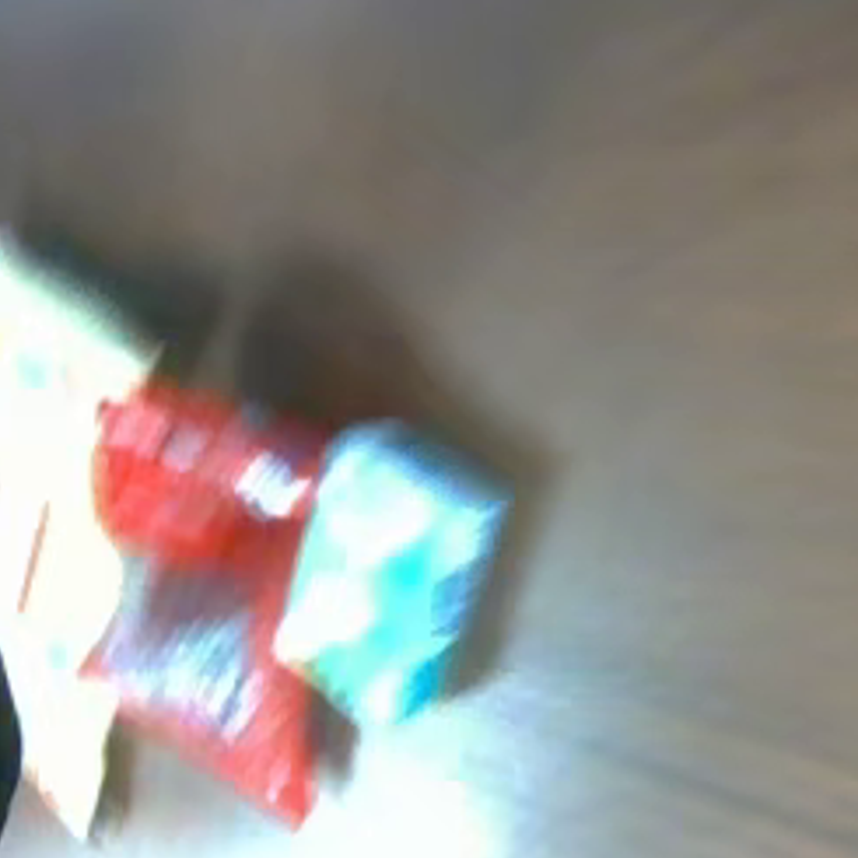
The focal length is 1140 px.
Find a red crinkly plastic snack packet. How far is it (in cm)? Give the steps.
Position in the image: (208, 471)
Edge pixels: (191, 562), (218, 400)
Size in the image = √((218 − 191)² + (562 − 400)²) = 164 px
True size ≈ 5.6 cm
Depth = focal length × true size ÷ size in the image = 1140 × 5.6 ÷ 164 = 38.9 cm
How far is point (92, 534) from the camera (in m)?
0.443
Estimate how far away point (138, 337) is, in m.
0.470
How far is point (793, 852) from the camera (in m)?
0.275
